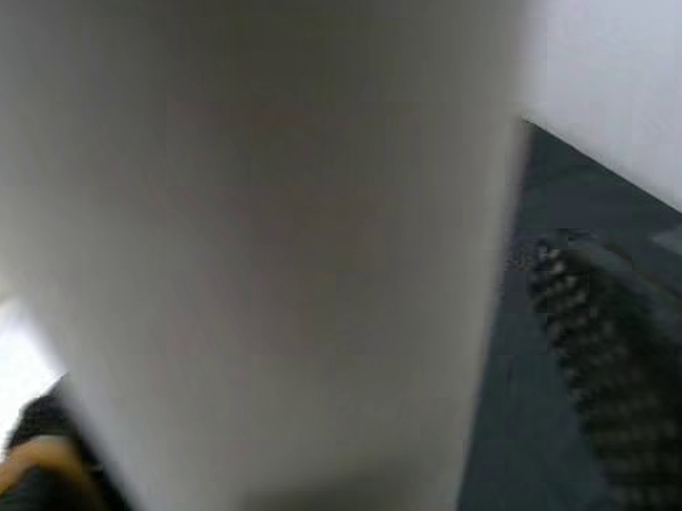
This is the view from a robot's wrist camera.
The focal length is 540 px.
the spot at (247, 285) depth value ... 5 centimetres
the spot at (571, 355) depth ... 8 centimetres
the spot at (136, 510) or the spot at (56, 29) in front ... the spot at (56, 29)
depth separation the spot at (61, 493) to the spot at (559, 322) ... 2 centimetres
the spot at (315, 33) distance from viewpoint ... 4 centimetres
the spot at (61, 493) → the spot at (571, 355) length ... 7 centimetres
